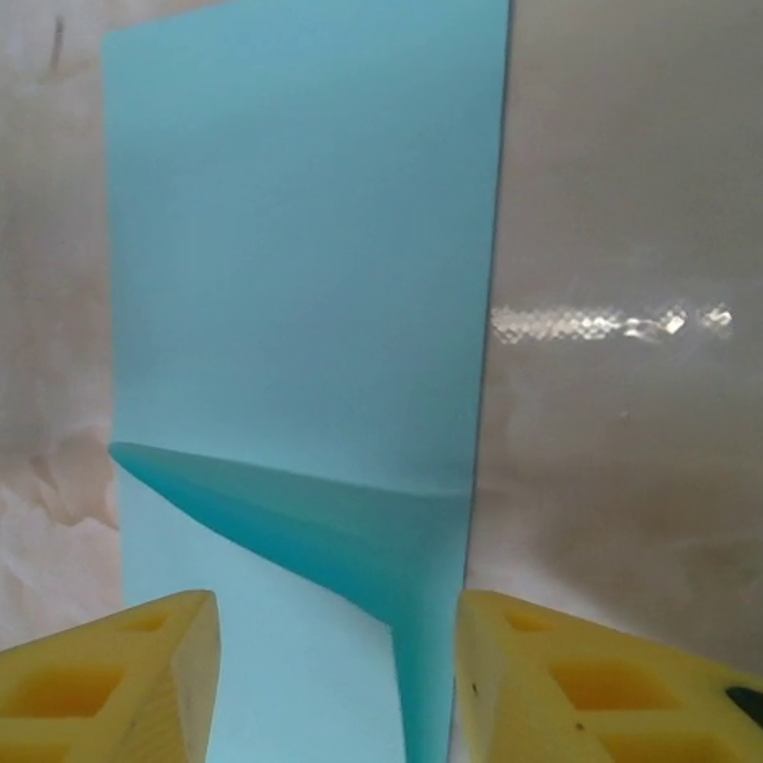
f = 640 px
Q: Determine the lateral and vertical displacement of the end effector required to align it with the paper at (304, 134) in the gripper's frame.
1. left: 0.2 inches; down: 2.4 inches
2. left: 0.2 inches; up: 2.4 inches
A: 2
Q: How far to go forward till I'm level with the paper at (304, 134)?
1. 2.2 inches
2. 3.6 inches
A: 1
